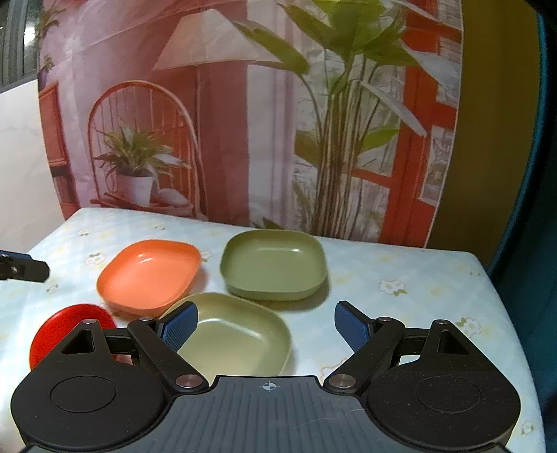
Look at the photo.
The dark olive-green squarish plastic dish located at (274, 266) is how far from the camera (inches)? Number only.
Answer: 15.5
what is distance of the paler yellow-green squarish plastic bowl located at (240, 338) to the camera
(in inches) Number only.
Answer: 11.1
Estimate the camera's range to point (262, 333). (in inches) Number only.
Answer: 11.1
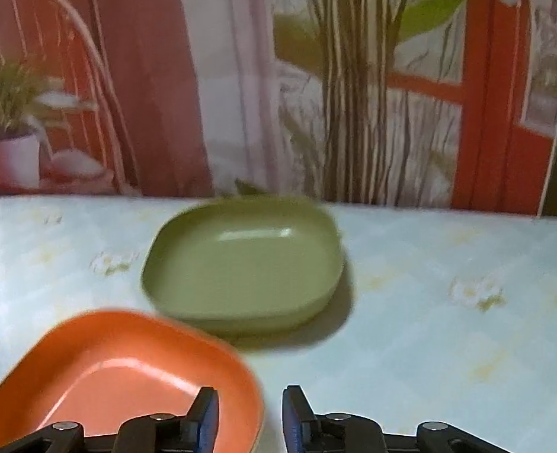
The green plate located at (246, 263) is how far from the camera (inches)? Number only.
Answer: 14.5
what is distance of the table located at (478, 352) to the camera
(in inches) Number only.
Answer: 10.9
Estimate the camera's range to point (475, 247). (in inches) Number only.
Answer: 14.8
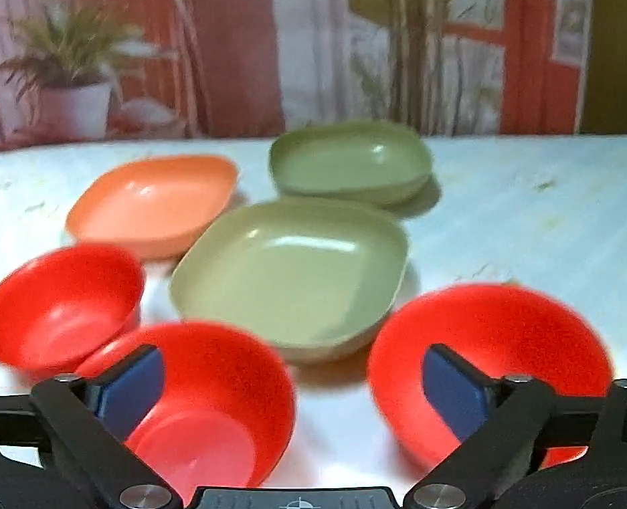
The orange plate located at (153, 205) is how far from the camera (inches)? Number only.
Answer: 17.8
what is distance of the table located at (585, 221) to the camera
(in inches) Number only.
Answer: 15.3
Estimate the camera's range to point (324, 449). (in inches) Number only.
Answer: 9.5
